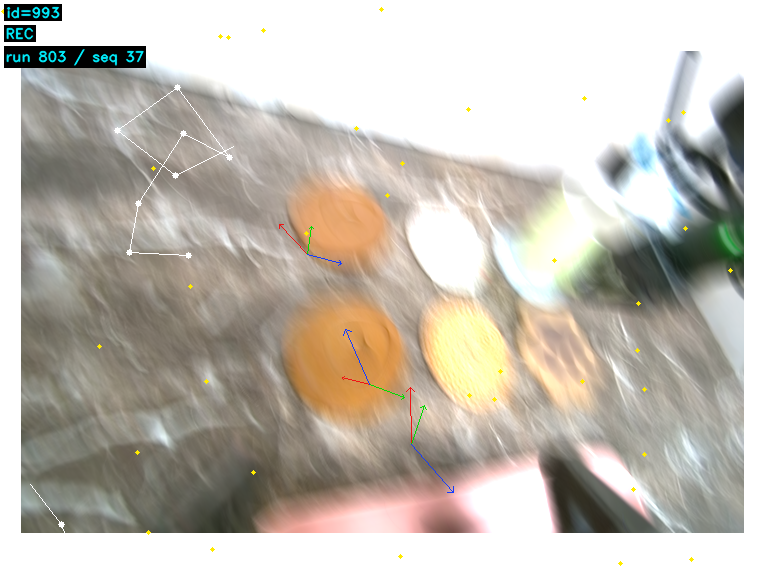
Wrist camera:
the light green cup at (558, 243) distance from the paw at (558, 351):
0.125 m
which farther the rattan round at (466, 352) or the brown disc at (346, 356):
The rattan round
